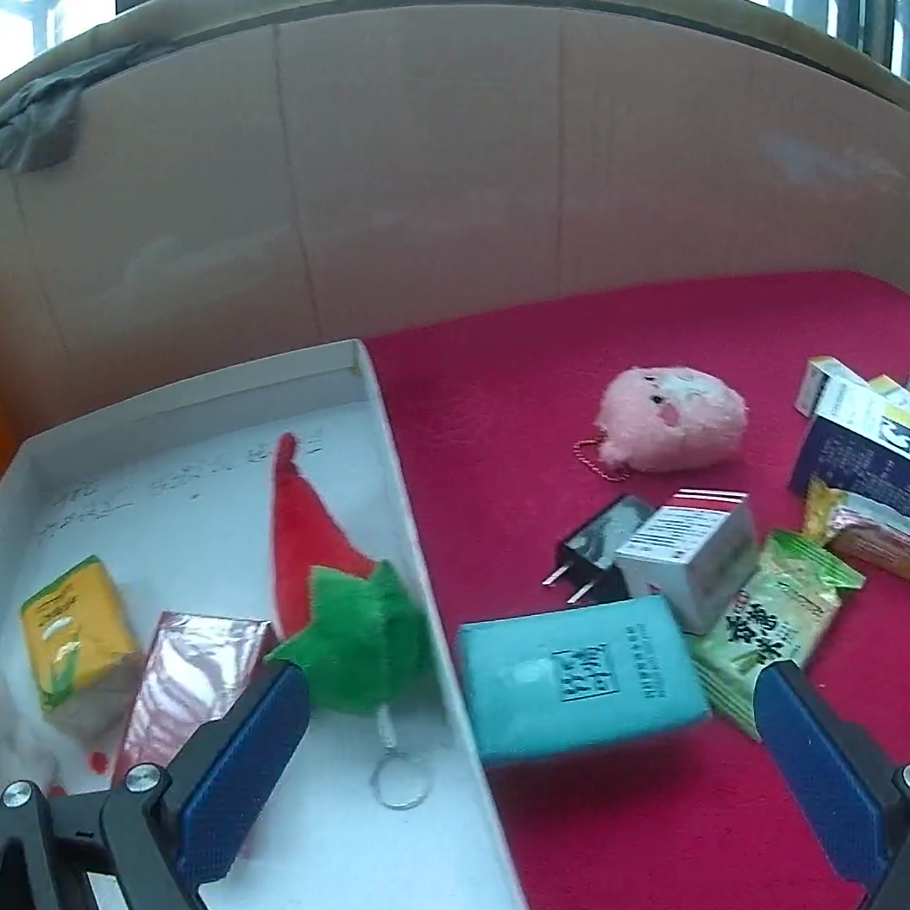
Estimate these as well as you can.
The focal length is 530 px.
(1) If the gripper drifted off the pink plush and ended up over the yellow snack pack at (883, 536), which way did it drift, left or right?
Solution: right
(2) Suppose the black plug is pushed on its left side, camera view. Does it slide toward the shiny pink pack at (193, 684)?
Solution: no
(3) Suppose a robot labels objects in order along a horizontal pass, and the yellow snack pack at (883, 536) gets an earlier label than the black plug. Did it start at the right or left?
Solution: right
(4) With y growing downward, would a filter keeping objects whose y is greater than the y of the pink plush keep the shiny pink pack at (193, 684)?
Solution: yes
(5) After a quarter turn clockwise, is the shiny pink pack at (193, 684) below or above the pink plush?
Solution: above
